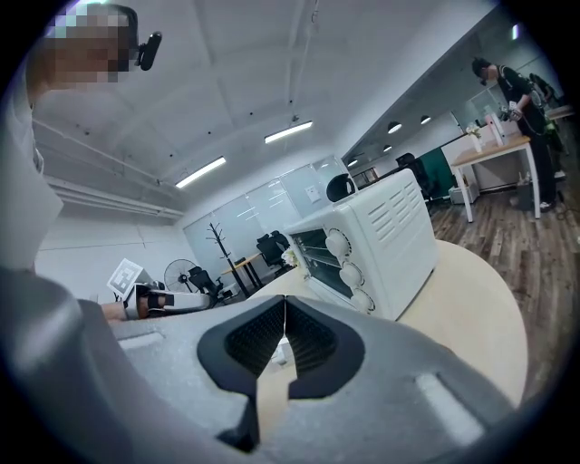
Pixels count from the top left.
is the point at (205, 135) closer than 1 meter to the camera No.
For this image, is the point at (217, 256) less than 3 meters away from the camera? No.
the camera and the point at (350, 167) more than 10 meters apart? No.
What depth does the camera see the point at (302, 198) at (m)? 3.98
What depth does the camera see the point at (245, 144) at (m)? 3.50
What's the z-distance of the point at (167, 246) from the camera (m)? 2.86
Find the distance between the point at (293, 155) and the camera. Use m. 4.01
